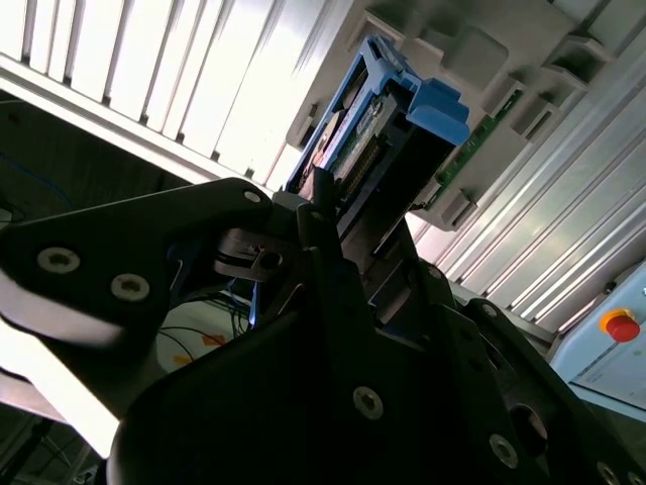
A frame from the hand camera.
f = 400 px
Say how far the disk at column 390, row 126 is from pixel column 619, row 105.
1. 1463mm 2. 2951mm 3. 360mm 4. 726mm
3
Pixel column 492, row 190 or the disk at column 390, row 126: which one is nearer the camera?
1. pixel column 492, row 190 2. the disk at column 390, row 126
2
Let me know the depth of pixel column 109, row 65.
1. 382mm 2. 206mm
1
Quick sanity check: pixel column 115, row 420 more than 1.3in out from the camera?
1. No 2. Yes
2
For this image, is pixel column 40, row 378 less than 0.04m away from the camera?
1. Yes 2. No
2
